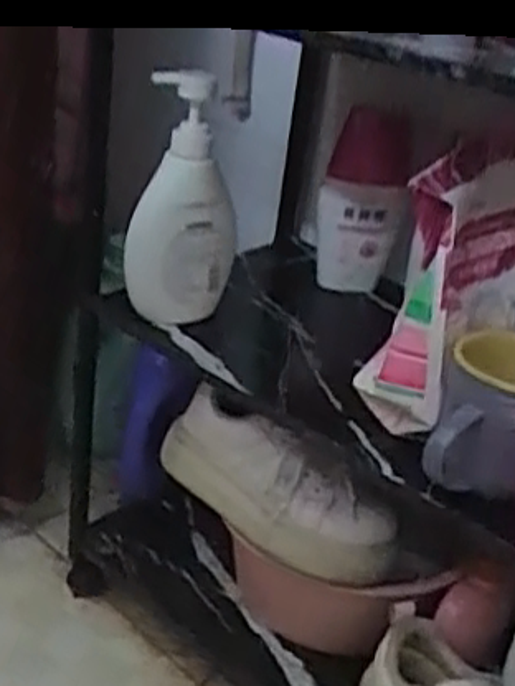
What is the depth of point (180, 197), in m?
0.792
